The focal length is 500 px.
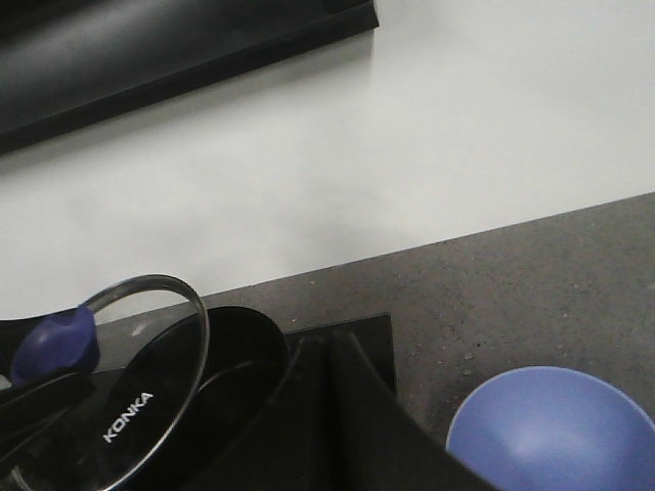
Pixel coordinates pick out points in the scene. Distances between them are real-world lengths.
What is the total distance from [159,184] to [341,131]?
226mm

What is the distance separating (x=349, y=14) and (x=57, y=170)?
15.50 inches

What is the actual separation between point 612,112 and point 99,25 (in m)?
0.505

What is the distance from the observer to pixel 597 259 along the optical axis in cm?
55.0

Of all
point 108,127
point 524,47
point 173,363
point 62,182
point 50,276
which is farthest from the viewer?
point 50,276

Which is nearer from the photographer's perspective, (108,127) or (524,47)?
(524,47)

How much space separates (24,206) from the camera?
2.036ft

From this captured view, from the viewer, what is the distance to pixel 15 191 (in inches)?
23.86

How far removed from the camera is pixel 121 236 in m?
0.652

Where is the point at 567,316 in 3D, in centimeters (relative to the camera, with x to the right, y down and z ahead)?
(23.8, 8.3, 51.0)

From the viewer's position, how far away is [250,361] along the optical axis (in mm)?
476

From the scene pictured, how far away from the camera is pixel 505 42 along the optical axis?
48.5cm

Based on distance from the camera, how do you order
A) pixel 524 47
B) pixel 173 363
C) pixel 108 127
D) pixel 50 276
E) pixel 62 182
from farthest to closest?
pixel 50 276 → pixel 62 182 → pixel 108 127 → pixel 524 47 → pixel 173 363

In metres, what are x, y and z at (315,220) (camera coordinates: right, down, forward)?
(-0.020, -0.018, 0.633)

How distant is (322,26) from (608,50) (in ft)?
0.952

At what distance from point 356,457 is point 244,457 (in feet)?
0.050

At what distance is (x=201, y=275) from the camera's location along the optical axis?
0.699m

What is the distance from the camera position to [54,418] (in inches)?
11.15

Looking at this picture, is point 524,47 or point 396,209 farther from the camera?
point 396,209

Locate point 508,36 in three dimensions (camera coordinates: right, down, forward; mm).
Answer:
(168, -189, 480)

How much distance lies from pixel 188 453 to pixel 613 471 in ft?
1.104

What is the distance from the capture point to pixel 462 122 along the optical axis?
1.779 ft

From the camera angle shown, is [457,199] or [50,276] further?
[50,276]
